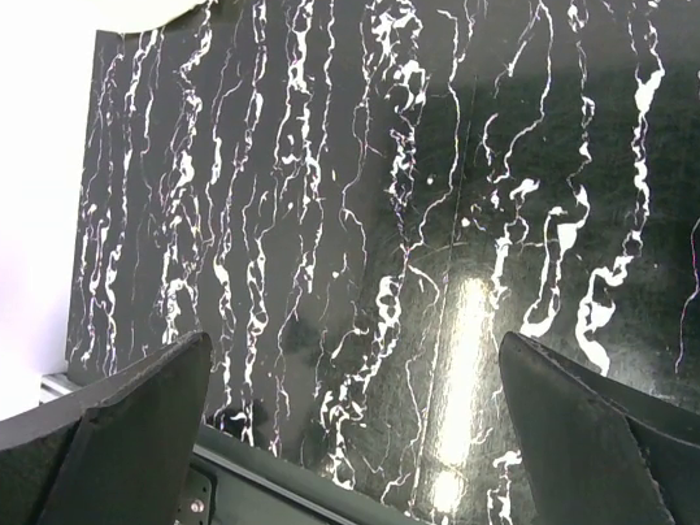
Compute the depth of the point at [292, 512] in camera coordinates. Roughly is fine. 50 centimeters or so.
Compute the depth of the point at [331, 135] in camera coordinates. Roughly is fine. 49 centimeters or so.
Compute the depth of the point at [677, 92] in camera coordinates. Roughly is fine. 33 centimeters or so.
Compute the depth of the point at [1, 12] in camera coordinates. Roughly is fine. 69 centimeters or so.
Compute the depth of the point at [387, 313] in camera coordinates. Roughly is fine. 45 centimeters or so.
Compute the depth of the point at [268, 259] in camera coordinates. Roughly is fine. 53 centimeters or so.
